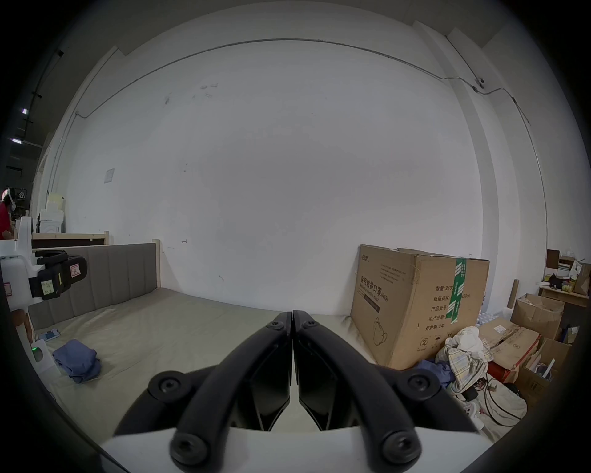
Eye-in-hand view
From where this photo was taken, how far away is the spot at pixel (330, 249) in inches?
44.3
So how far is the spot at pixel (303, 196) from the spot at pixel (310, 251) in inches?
14.3
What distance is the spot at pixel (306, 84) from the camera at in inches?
43.7
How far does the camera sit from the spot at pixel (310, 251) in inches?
44.4
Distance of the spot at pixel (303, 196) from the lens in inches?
44.2
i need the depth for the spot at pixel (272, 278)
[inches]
44.6
